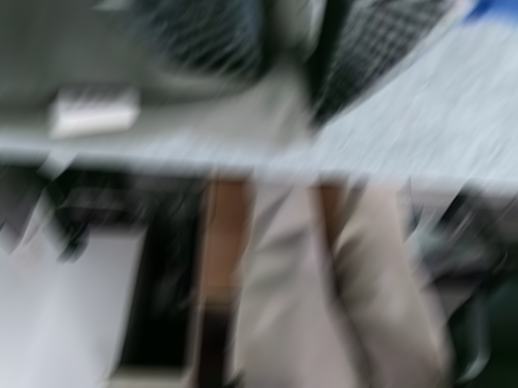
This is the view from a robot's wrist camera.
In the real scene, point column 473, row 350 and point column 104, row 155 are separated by 1.16 m, point to point.
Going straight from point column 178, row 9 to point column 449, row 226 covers 1.68 m.
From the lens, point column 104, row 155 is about 0.49 m away.
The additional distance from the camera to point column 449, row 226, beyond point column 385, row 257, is 0.80 m.
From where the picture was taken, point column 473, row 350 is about 1.27 m away.
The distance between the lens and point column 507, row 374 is 1.47 m.
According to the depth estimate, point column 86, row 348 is 1.28 m from the camera.
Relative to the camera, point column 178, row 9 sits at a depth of 0.09 m.
